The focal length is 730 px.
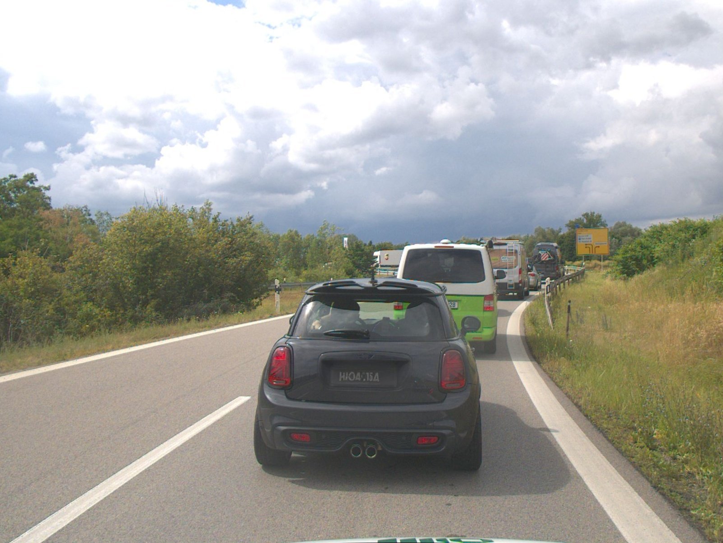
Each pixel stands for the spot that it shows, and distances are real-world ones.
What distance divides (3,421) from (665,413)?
269 inches

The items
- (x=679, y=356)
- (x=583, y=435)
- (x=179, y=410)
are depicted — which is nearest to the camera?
(x=583, y=435)

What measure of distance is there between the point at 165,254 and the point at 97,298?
303 centimetres

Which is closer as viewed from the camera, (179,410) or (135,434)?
(135,434)

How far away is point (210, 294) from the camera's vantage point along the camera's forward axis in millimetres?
30361

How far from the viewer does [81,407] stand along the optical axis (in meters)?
8.21

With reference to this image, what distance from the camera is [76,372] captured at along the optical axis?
35.4 ft

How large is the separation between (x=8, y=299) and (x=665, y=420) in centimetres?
1944

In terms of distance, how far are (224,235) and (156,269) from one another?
16.1 ft

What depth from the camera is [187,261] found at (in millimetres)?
30529

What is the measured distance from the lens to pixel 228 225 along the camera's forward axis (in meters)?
33.7

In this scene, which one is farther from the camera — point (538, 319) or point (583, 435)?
point (538, 319)

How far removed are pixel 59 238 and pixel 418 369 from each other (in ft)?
225

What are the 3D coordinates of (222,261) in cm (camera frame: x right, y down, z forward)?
(-575, -38, 3043)

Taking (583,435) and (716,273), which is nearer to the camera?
(583,435)

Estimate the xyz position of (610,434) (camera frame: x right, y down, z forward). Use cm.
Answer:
(241, 150, 697)

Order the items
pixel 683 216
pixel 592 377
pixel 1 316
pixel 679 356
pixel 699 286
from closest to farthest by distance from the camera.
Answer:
pixel 592 377
pixel 679 356
pixel 1 316
pixel 699 286
pixel 683 216

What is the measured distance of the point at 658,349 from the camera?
14428 mm

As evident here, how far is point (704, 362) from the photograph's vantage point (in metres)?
12.1

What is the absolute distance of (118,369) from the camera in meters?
11.2

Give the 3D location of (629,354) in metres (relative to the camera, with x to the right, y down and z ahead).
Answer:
(4.67, 1.38, 12.54)

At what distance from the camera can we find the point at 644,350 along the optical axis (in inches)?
552

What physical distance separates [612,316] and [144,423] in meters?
17.0
